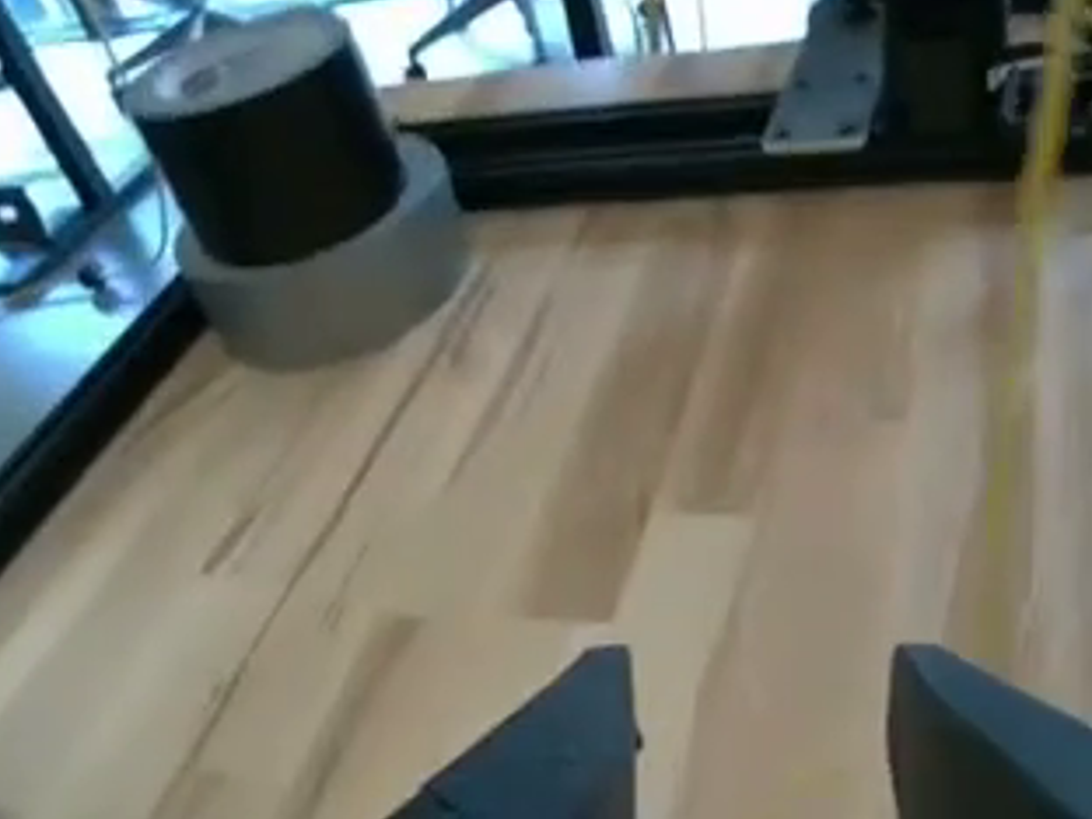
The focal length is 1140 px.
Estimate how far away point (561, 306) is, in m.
0.556
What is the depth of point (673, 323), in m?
0.523
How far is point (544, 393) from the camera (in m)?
0.503
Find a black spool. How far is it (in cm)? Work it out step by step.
Position in the image: (253, 106)
Edges: (173, 186), (374, 86)
Apparent size = sqrt((374 - 173)^2 + (186 - 86)^2) = 225 px
Actual size ≈ 10.2 cm
Depth = focal length * actual size / apparent size = 1140 * 10.2 / 225 = 51.7 cm
